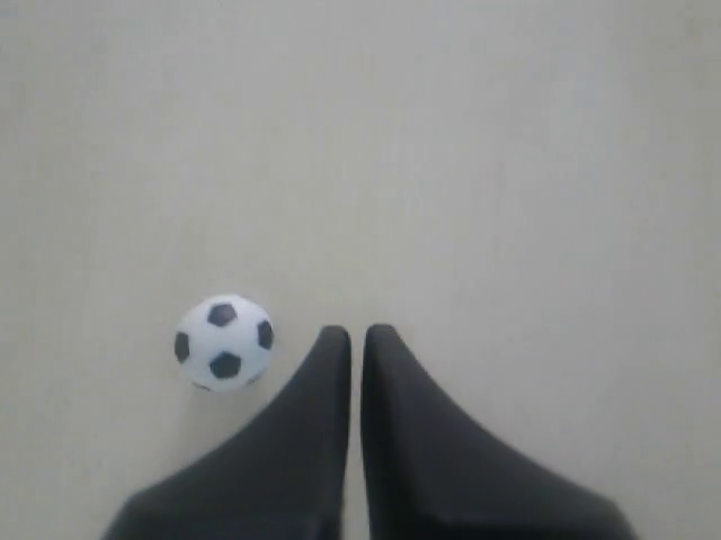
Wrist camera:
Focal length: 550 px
Q: Estimate the soccer ball's real width, not how big it looks in the image. (Unit: cm) Roughly is fine. Don't use digits.
A: Three centimetres.
Q: Depth to the soccer ball, please. (Unit: cm) Roughly is fine. Don't use digits.
A: Nineteen centimetres.
